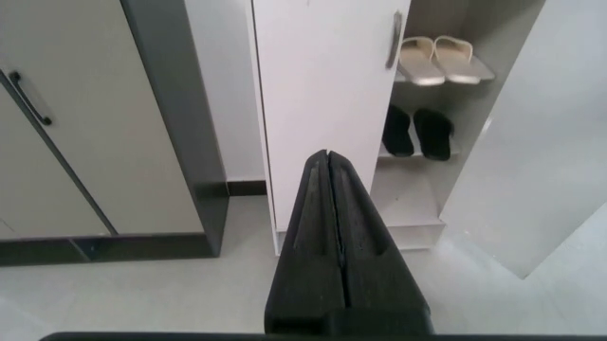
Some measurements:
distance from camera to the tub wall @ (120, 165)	Not in this picture.
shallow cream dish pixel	No shallow cream dish in this image.
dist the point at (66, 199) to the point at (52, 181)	2.2 in.
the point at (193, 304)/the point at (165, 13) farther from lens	The point at (193, 304).
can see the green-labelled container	No.
